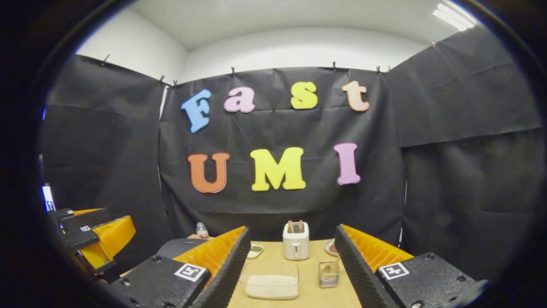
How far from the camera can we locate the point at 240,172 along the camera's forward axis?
112.7 cm

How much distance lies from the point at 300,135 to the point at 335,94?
0.48 meters

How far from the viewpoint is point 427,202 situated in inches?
27.45

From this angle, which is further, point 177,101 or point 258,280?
point 177,101

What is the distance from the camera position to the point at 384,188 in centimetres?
99.2

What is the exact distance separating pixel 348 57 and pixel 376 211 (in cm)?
166.9

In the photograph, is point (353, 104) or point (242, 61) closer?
point (353, 104)

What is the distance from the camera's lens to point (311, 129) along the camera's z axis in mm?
1158

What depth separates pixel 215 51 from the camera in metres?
1.67

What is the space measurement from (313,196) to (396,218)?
67.6 cm

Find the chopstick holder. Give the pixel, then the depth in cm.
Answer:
[329, 275], 43.4 cm

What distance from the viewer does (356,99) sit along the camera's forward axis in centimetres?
115.7

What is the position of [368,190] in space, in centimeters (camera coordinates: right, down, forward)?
(64.2, 28.0, 101.7)

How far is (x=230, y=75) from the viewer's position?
4.068ft

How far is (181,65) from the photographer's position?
66.26 inches

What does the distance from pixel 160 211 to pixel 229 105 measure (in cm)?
101.7

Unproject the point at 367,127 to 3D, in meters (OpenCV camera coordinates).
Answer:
(0.663, -0.225, 1.078)

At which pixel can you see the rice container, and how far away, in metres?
(270, 281), 0.501 metres

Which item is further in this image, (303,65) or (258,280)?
(303,65)
